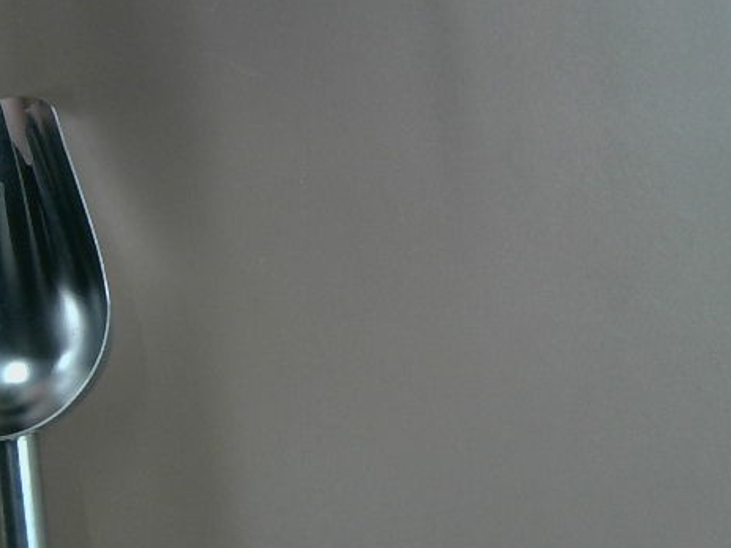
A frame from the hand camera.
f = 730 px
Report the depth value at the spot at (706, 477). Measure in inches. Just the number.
13.9
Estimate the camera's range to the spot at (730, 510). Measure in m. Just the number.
0.355
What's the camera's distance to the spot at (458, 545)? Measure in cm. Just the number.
34.8
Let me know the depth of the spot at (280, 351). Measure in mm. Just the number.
337
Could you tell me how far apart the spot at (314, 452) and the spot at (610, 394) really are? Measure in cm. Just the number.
14.0
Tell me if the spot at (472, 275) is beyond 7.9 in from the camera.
Yep
